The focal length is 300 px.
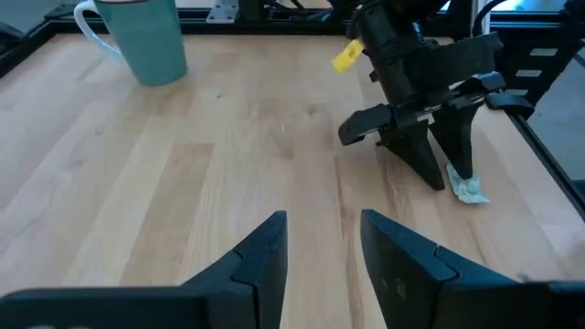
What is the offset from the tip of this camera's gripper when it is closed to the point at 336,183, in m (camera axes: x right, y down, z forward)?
(0.033, -0.003, 0.199)

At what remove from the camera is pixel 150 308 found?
0.035 metres

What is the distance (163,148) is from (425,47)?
0.980 ft

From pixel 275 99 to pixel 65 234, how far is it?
277 mm

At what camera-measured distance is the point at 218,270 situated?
0.064 m

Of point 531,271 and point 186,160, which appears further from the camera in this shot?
point 186,160

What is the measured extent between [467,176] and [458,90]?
0.089 m

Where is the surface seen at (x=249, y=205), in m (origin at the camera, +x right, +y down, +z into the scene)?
(-0.044, 0.037, 0.290)

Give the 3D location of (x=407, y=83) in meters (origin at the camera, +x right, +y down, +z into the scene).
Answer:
(0.107, -0.081, 0.282)

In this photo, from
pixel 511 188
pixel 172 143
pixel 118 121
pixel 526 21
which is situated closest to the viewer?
pixel 511 188

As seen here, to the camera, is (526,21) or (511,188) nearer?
(511,188)

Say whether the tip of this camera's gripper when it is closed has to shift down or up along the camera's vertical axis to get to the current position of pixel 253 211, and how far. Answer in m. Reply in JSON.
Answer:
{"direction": "down", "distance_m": 0.023}

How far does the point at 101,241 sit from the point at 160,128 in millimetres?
155

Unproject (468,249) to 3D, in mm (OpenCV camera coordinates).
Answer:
(152, 72, 258)

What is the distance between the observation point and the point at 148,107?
0.396m

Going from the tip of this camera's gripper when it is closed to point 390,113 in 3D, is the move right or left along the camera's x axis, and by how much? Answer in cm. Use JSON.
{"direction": "right", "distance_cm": 8.1}

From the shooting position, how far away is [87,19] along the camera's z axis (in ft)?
1.769

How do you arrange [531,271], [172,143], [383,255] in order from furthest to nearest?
[172,143]
[531,271]
[383,255]

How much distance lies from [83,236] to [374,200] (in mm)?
275

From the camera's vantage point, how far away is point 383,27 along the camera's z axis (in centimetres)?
29.0

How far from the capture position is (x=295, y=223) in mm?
277

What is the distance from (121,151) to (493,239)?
15.59 inches

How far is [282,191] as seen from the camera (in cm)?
30.1

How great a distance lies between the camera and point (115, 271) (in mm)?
246

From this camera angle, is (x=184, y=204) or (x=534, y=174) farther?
(x=534, y=174)

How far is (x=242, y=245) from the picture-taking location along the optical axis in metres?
0.077

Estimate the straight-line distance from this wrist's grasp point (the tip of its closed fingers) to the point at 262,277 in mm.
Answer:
50
